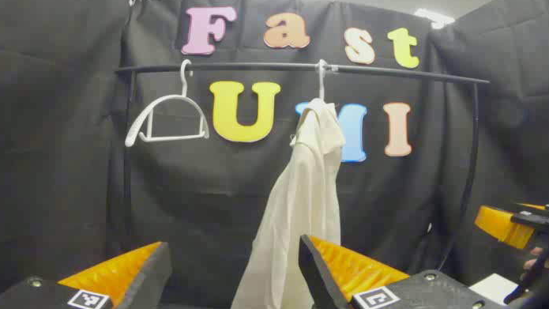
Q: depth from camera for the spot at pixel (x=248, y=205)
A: 1.15 m.
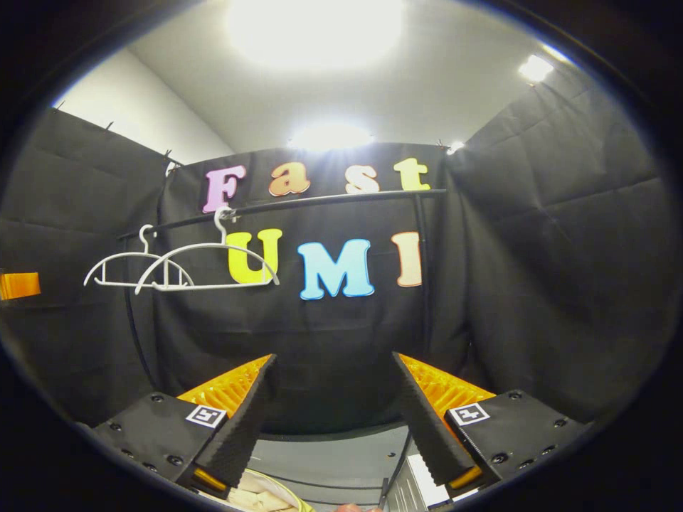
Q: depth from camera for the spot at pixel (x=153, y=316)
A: 0.92 m.
